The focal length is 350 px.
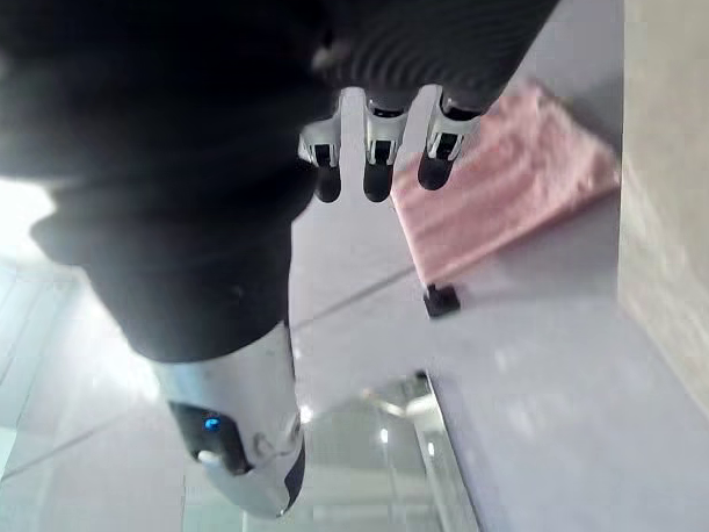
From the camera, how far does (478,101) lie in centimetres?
7.9

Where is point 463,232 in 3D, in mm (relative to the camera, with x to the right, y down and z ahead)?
(181, -55, 587)

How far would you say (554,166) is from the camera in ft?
1.81

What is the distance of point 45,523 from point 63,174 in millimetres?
1540

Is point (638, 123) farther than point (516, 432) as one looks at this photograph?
No

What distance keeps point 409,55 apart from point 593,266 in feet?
1.74

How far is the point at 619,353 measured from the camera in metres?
0.43

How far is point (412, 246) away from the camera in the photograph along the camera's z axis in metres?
0.62

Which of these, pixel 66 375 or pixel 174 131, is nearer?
pixel 174 131

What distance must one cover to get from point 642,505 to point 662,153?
40.3 centimetres

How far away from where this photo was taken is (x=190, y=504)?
70.9 cm

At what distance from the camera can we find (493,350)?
1.650 feet

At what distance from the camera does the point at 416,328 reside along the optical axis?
0.58 metres

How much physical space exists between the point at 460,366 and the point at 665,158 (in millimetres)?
402

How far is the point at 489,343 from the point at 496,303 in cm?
6.0

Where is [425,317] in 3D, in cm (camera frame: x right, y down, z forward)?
(11.6, 8.5, 57.6)

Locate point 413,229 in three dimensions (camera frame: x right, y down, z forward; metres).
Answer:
(0.105, -0.065, 0.625)

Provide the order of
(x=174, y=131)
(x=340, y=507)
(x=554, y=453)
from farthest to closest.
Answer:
(x=340, y=507) > (x=554, y=453) > (x=174, y=131)

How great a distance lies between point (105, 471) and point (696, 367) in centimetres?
129.3

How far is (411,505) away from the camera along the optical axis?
475 mm

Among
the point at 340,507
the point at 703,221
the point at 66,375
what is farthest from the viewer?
the point at 66,375

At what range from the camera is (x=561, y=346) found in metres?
0.47

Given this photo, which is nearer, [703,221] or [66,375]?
[703,221]
